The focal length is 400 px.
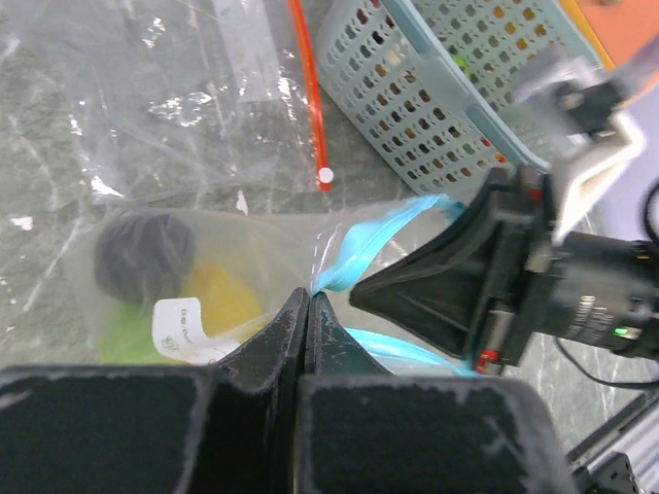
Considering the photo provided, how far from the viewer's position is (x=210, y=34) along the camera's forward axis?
41.4 cm

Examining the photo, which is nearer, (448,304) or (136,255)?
(448,304)

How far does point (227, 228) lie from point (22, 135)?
0.181m

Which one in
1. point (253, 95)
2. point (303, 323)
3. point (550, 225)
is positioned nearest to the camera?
point (303, 323)

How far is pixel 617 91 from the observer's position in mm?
147

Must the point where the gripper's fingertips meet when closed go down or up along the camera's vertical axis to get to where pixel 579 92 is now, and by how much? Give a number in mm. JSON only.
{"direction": "up", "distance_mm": 78}

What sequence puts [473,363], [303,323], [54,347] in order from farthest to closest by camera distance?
[54,347], [473,363], [303,323]

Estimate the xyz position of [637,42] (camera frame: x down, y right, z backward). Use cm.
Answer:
(-21.1, 31.5, -40.6)

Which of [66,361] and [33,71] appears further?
[33,71]

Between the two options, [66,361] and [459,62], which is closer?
[66,361]

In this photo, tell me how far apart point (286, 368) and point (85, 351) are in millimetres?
311

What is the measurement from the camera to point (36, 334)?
30.8cm

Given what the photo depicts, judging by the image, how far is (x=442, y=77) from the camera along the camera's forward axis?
32.8cm

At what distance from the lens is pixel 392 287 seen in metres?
0.237

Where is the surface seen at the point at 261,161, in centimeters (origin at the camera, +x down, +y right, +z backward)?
(-9.2, -7.0, -41.7)

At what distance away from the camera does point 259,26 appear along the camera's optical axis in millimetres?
442

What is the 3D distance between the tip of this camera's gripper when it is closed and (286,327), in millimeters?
48

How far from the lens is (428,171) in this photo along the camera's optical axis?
0.443 m

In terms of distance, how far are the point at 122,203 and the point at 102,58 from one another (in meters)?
0.137

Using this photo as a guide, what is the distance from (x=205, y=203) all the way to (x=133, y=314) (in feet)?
0.390

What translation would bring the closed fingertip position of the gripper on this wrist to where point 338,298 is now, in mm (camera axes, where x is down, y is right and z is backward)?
(32, 9, -270)

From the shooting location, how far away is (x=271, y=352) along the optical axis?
0.087 meters

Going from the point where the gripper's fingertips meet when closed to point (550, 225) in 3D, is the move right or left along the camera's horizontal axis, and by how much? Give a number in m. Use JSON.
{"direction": "right", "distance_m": 0.095}

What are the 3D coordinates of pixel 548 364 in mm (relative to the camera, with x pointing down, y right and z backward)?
(161, 307, -559)

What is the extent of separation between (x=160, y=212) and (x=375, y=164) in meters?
0.249

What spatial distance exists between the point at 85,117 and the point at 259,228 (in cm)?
18.0

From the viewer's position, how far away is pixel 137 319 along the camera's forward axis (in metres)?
0.335
